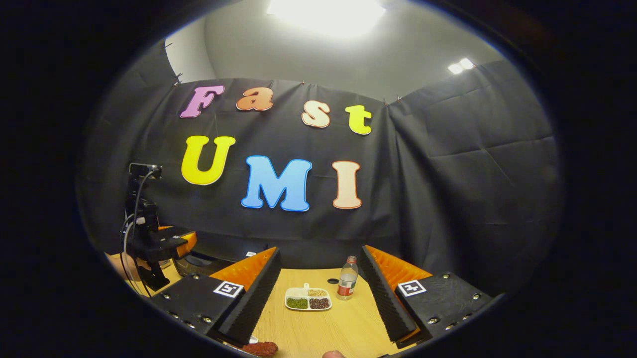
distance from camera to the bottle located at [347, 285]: 0.414 m
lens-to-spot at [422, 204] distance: 0.765 m
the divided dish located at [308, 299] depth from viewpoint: 0.395 m
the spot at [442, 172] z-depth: 0.667 m
